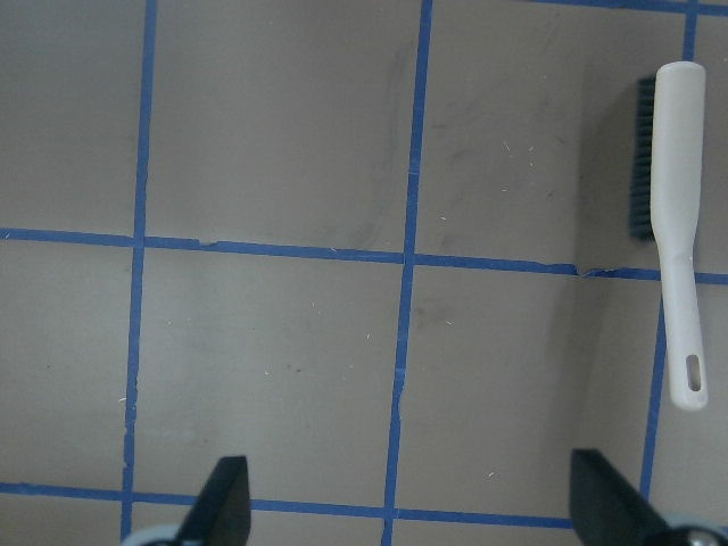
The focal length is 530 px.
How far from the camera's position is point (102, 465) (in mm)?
491

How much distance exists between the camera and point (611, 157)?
1.544 feet

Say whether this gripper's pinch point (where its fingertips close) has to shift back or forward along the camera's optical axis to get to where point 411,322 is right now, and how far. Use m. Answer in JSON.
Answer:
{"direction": "forward", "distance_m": 0.321}

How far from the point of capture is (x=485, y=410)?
487 millimetres

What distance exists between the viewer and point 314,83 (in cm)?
46.6

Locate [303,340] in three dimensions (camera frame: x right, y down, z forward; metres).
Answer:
(-0.057, 0.060, 0.482)

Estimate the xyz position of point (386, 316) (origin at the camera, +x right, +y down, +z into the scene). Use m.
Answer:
(0.019, 0.038, 0.481)

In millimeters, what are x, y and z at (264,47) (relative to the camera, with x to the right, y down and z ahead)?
(-89, -200, 464)

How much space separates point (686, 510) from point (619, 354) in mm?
164

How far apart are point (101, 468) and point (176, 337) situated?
14.4 cm

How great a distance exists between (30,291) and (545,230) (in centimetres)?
47.1

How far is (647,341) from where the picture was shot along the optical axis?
0.482 metres

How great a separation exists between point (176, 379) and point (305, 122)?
26.1 centimetres

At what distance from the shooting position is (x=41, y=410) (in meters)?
0.487

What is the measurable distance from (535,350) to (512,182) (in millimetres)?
154

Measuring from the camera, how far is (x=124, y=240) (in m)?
0.476

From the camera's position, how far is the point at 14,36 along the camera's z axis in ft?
1.520

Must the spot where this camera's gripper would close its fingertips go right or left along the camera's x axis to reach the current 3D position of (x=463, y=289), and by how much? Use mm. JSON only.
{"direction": "right", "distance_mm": 77}

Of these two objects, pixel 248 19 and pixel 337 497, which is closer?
pixel 248 19

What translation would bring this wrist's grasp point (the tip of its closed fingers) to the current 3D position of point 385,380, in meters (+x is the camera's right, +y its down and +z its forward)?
(0.006, 0.039, 0.324)

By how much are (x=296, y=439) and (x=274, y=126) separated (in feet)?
0.936

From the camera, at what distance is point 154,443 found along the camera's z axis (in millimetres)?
489

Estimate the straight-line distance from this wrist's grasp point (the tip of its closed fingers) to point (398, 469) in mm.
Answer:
353
